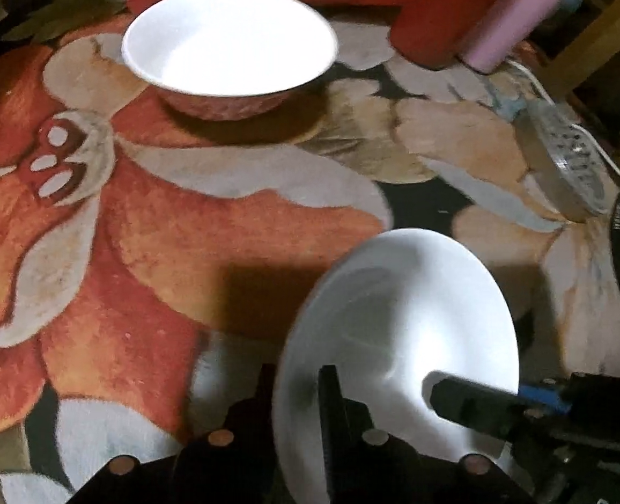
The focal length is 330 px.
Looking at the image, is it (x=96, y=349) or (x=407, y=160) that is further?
(x=407, y=160)

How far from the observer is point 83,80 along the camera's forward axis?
0.545 feet

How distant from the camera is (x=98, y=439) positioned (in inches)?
4.28

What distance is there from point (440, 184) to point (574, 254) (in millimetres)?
178

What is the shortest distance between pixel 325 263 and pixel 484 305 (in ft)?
0.265

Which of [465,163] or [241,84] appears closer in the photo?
[241,84]

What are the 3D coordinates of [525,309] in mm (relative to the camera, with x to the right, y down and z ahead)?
(158, 37, 201)

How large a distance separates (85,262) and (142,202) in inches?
1.65

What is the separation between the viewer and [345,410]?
88mm

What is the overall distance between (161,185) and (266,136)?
6.7 cm

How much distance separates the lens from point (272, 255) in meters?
0.161

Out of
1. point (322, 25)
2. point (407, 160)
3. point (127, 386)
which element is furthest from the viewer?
point (407, 160)

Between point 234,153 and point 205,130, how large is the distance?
0.024 metres

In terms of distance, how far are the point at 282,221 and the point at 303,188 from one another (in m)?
0.024

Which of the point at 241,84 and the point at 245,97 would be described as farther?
the point at 241,84

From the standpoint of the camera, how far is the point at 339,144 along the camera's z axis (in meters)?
0.197

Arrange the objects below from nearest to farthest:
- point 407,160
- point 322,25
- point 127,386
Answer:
point 127,386 → point 322,25 → point 407,160

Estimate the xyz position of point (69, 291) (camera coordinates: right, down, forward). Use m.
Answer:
(-0.115, 0.015, 0.127)

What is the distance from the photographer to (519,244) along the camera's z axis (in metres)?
0.220

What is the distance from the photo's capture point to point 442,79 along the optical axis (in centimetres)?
26.6

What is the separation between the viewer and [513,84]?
1.059 ft

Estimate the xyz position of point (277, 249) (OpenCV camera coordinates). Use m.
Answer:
(-0.016, -0.001, 0.163)

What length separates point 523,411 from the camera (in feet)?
0.303
